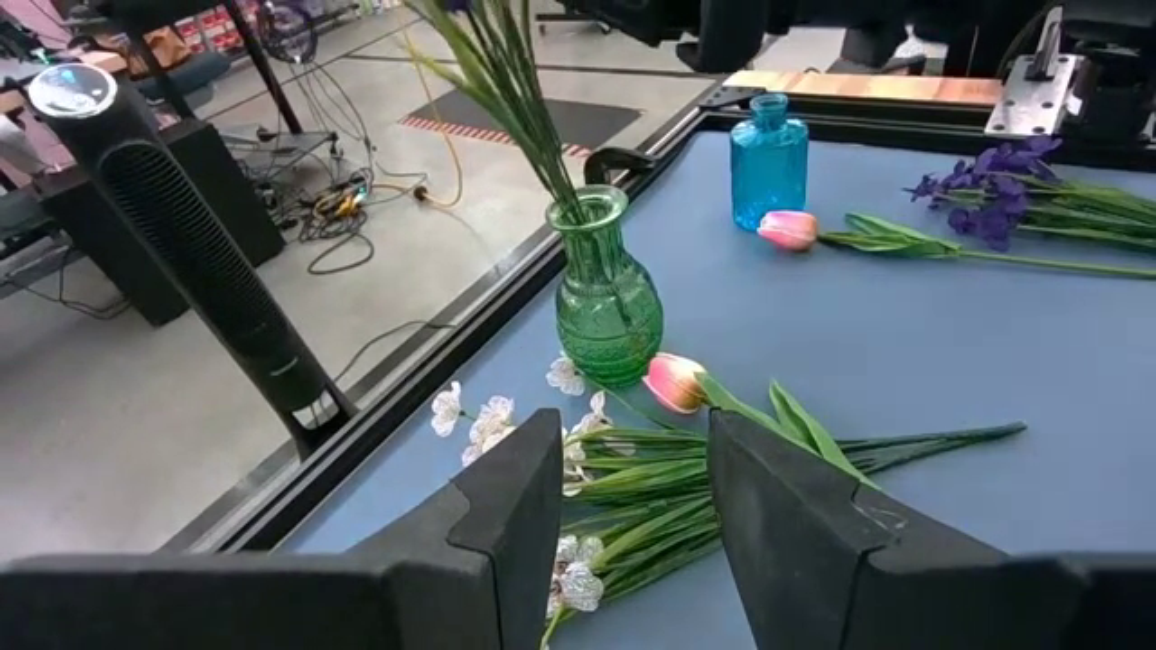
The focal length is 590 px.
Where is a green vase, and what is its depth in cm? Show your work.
Pixel: (607, 304)
Edges: (598, 185), (615, 387)
Size in the image = sqrt((615 - 598)**2 + (387 - 185)**2) = 203 px
True size ~ 13.6 cm
Depth = focal length * true size / size in the image = 590 * 13.6 / 203 = 39.5 cm
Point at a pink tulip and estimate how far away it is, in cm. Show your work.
Pixel: (788, 228)
Edges: (757, 231), (817, 231)
Size in the image = 817 - 757 = 60 px
True size ~ 4.7 cm
Depth = focal length * true size / size in the image = 590 * 4.7 / 60 = 46.2 cm
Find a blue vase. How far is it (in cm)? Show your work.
Pixel: (768, 138)
Edges: (770, 94), (770, 210)
Size in the image = 210 - 94 = 116 px
True size ~ 9.4 cm
Depth = focal length * true size / size in the image = 590 * 9.4 / 116 = 47.8 cm
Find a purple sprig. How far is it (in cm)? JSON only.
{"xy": [981, 188], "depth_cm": 44.5}
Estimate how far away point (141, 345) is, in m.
2.162
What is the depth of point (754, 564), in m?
0.084
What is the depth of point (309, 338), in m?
2.033
